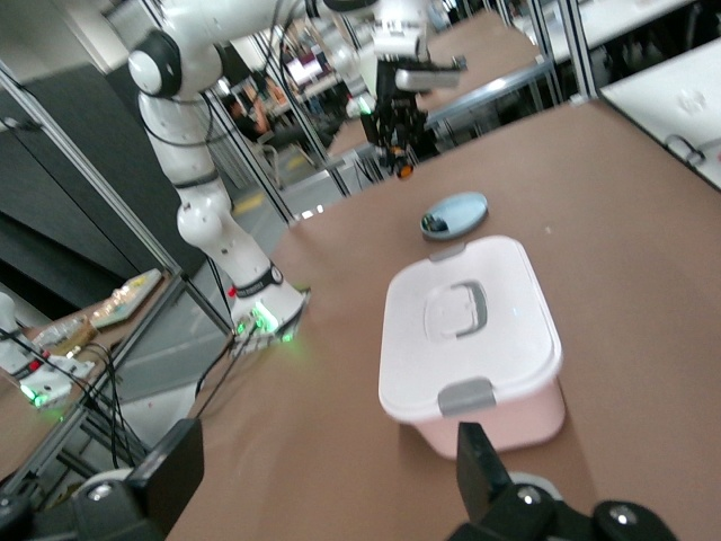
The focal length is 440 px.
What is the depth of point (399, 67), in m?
0.707
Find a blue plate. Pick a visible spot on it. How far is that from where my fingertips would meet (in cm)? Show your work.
Where the fingertips would meet: pixel (334, 431), depth ≈ 16.4 cm
Blue plate: pixel (455, 213), depth ≈ 117.0 cm
Ahead = object depth - fingertip depth = 117.0 - 16.4 = 100.6 cm
Right of the fingertips ≈ 25.9 cm
Down from the fingertips ≈ -21.7 cm
Straight-line distance = sqrt(ahead^2 + right^2 + down^2) = sqrt(100.6^2 + 25.9^2 + (-21.7)^2) = 106.1 cm
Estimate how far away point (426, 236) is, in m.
1.166
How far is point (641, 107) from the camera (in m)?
1.169
